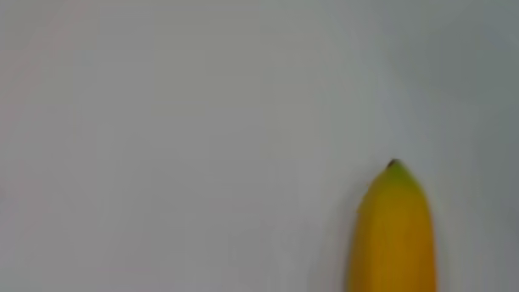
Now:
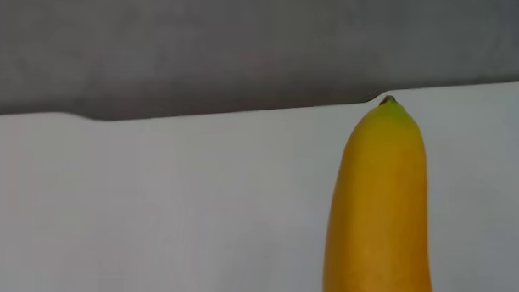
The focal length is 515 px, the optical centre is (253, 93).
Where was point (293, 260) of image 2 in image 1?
[482, 84]
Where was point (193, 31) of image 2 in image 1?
out of view
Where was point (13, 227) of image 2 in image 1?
[181, 24]
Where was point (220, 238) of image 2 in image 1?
[396, 55]
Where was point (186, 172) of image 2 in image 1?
out of view
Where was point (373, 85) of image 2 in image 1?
out of view
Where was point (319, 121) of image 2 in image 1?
out of view
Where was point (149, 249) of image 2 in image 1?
[320, 58]
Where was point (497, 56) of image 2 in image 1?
out of view
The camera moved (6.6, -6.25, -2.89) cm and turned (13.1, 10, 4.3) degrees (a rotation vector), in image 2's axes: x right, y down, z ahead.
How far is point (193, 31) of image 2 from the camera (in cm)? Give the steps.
Same point in image 1: out of view, so can't triangulate
Depth by eye ≈ 54.0 cm
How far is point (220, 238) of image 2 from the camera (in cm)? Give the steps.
Same point in image 1: (396, 55)
Lens distortion: small
Corrected for the turn = (396, 55) rotated by (-13.1, -10, -4.3) degrees = (304, 166)
Parallax in x = 304 − 220 = 84 px
Pixels from centre = 304 − 253 = 51 px
Depth = (focal length × move right − pixels from centre × move ahead) / parallax = (515 × 6.6 − 51 × (-2.89)) / 84 = (3399 − (-147.39)) / 84 = 3546.39 / 84 = 42.2 cm
